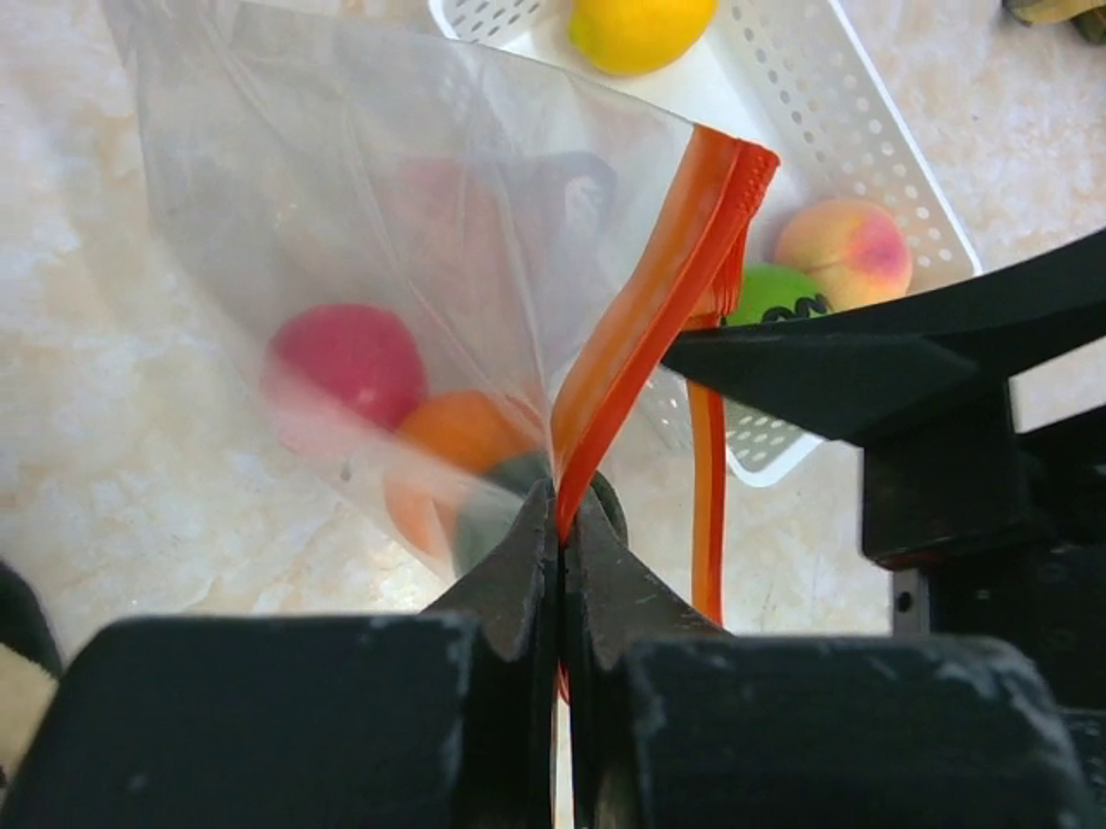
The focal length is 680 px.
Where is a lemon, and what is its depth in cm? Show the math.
Position in the image: (628, 35)
Edges: (569, 37), (697, 37)
Apparent size = 697 - 569 = 128 px
Physical size ≈ 7.3 cm
Distance from the camera = focal length · physical size / apparent size = 680 · 7.3 / 128 = 38.8 cm
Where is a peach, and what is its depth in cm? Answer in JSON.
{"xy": [842, 242], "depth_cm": 38.9}
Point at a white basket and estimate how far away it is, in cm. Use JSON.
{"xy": [781, 76], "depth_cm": 41.2}
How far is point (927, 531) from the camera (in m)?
0.181
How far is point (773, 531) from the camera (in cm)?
45.2
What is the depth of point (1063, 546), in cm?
15.7
